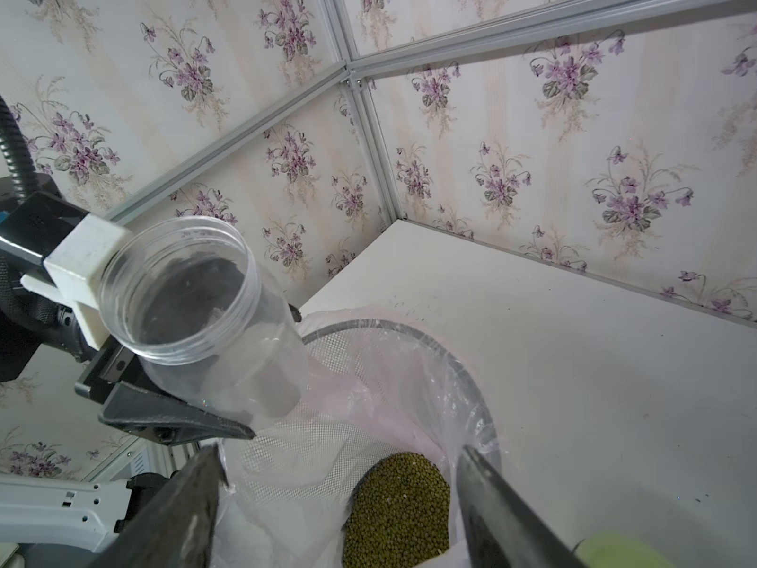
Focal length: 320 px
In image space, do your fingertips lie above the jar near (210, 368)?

nope

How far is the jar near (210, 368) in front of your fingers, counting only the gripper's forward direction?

0.050 metres

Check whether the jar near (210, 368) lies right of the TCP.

nope

